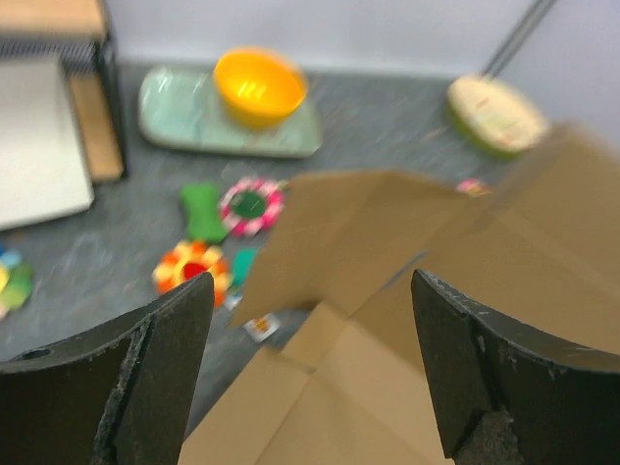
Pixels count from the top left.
estimated depth of the blurred box near column 527, row 267	24.3 cm
est. distance the blurred box near column 527, row 267 to point column 47, row 30	36.4 cm
point column 149, row 153/point column 566, row 168 closer to camera	point column 566, row 168
deeper object, point column 47, row 30 vs point column 245, row 18	point column 245, row 18
camera depth of point column 328, row 409	34.1 cm
point column 238, row 229 distance from point column 149, row 153	14.3 cm
point column 245, row 18 to point column 566, row 168 dist	51.1 cm
point column 238, row 229 range from camera	40.7 cm
